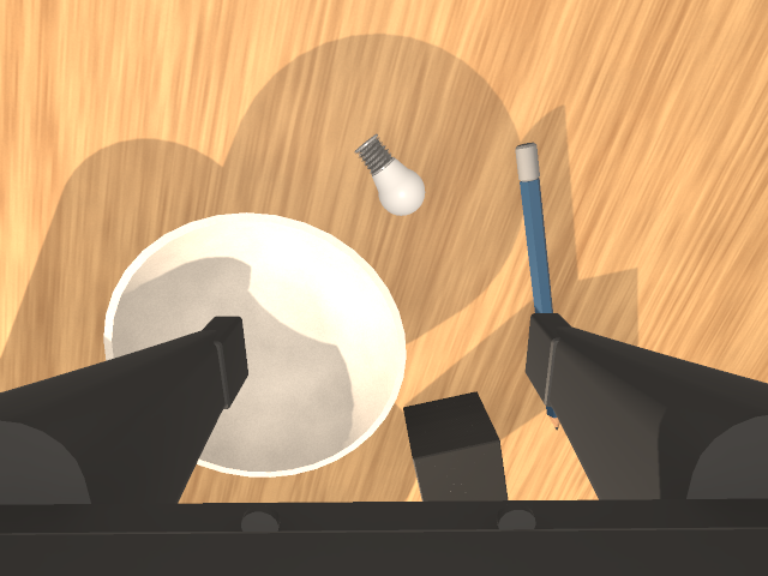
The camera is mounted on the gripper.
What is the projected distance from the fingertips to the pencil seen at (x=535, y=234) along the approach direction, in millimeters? 74 mm
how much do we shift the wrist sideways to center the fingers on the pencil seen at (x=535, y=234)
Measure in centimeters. 6.7 cm right
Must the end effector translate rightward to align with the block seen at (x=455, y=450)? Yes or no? yes
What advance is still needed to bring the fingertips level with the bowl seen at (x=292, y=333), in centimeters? 7.2 cm
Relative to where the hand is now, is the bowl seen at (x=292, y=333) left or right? left
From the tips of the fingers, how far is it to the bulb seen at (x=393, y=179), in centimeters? 7.4 cm
